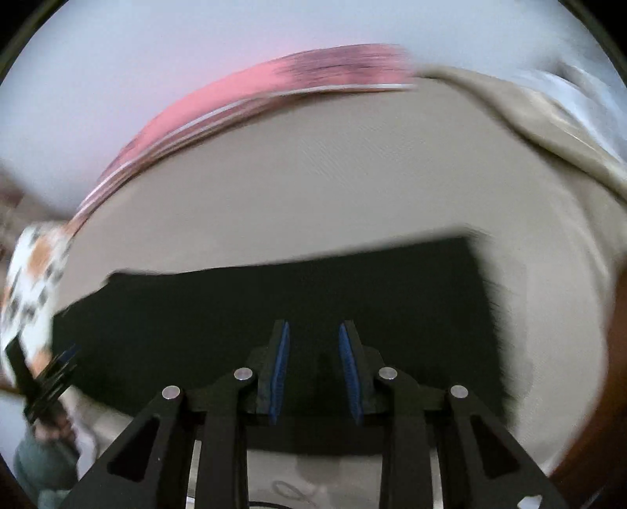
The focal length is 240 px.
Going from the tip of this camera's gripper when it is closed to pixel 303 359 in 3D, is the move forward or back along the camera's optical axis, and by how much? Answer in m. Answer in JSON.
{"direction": "forward", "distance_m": 0.076}

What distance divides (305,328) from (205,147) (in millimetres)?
386

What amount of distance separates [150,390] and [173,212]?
27.3 centimetres

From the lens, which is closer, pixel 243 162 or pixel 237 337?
pixel 237 337

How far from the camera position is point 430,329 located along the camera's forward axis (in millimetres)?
184

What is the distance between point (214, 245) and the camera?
28.9 cm

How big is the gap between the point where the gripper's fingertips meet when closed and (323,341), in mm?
84

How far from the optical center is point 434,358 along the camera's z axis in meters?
0.17

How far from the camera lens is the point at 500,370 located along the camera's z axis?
149mm

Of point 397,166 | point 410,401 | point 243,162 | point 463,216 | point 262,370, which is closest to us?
point 410,401

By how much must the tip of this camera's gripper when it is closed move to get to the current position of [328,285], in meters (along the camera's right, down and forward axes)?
(0.014, -0.018, 0.098)

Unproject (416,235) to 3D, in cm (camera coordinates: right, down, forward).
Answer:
(10.3, -3.0, 22.3)

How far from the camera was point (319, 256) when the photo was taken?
24.3 centimetres

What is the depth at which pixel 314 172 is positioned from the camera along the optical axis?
290 millimetres

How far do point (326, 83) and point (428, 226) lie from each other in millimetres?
292

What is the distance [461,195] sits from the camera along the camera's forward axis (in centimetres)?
22.3

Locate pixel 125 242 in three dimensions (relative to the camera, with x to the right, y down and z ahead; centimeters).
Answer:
(-35.8, -4.4, 36.4)

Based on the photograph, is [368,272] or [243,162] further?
[243,162]

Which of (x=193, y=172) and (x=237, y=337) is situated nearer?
(x=237, y=337)

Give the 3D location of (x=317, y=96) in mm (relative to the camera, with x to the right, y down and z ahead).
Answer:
(9, -306, 360)

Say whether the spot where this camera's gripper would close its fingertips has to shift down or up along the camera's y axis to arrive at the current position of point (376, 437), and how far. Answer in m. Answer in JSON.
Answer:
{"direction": "down", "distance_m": 0.108}

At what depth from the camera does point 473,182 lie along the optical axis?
0.737ft

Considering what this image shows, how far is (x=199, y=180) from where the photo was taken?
0.35 meters

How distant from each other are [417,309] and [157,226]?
15.62 inches

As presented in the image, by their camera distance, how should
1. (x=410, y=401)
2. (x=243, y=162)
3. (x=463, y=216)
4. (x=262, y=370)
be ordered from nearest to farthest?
1. (x=410, y=401)
2. (x=262, y=370)
3. (x=463, y=216)
4. (x=243, y=162)

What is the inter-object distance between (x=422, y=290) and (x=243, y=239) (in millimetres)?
202

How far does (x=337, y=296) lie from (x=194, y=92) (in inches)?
18.31
